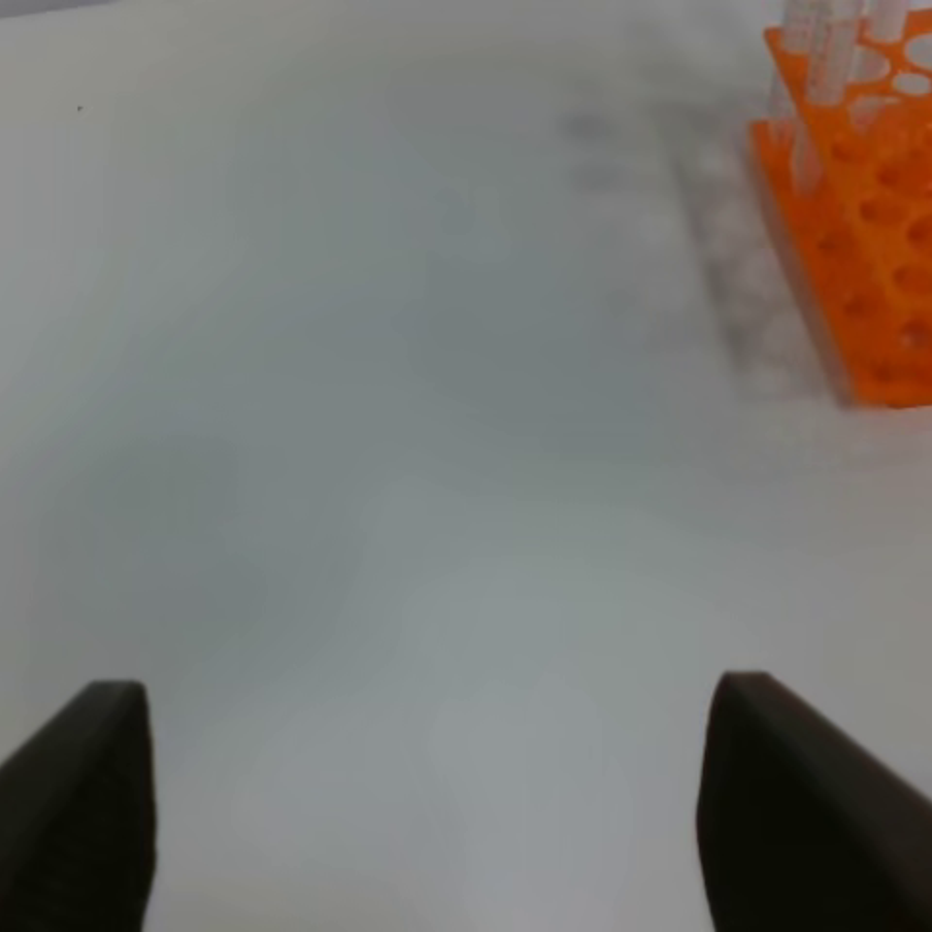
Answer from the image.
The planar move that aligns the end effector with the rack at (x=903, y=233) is 0.144 meters right and 0.004 meters up.
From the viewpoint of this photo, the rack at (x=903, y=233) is 0.344 meters away.
